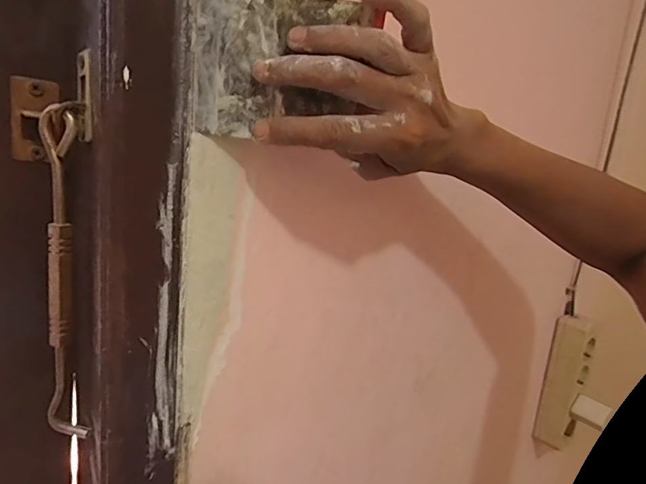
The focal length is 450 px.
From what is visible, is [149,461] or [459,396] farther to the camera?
[459,396]

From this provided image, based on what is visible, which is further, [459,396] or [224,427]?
[459,396]

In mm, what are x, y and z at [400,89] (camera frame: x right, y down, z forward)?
(43, -84, 247)

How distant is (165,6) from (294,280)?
0.193 m

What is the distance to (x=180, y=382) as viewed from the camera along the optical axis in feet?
0.949

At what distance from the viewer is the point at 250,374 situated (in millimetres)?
324

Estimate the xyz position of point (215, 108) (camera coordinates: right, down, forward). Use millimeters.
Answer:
(-63, -78, 260)

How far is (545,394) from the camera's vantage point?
0.685 m

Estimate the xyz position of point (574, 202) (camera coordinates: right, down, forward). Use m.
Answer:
(0.193, -0.031, 0.344)

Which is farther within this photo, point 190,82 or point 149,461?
point 149,461

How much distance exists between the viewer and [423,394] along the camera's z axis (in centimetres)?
47.3

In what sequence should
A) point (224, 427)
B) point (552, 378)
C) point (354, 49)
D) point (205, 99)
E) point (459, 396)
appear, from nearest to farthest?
point (354, 49) < point (205, 99) < point (224, 427) < point (459, 396) < point (552, 378)

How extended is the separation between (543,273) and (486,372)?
0.700ft

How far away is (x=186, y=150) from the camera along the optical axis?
26.3 cm

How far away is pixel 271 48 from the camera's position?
0.249m

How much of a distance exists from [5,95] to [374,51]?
0.730 feet

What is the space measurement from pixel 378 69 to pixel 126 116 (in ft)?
0.452

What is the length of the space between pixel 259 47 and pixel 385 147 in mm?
90

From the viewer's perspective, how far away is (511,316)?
55.6cm

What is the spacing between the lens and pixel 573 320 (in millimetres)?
662

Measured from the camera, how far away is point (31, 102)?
0.913ft

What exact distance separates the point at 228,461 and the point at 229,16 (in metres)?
0.300

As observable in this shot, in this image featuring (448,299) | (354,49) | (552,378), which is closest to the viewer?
(354,49)
